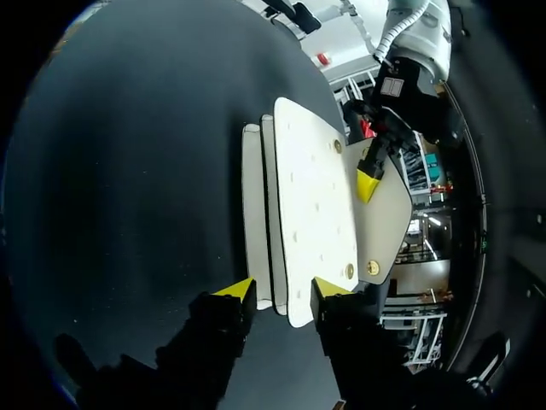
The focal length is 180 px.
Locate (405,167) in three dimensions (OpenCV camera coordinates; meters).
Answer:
(1.801, -0.646, 2.148)

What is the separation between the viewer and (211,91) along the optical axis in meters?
0.147

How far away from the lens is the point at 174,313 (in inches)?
3.93

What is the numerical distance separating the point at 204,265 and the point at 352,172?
8.33 inches

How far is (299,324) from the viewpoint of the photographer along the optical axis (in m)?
0.124

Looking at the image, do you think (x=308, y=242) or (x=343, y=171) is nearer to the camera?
(x=308, y=242)

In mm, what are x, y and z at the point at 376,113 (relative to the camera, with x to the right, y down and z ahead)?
(97, -102, 148)

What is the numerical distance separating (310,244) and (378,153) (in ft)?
0.430

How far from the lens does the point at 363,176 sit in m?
0.196

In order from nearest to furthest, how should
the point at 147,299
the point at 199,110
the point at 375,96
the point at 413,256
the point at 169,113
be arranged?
the point at 147,299 → the point at 169,113 → the point at 199,110 → the point at 375,96 → the point at 413,256

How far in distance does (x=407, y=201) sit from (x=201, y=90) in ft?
0.807

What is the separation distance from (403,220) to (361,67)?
378.8 cm

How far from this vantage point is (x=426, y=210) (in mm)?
1916

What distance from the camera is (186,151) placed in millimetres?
126

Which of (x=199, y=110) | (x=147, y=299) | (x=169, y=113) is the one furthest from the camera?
(x=199, y=110)

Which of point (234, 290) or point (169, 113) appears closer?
point (234, 290)

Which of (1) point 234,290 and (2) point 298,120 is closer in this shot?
(1) point 234,290

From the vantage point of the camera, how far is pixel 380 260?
18.9cm

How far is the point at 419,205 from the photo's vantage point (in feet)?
6.823

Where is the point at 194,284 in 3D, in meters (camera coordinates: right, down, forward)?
(-0.068, 0.056, 0.119)

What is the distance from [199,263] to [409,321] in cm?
338.4

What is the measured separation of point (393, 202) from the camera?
0.180 m

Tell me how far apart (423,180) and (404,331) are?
8.800 ft
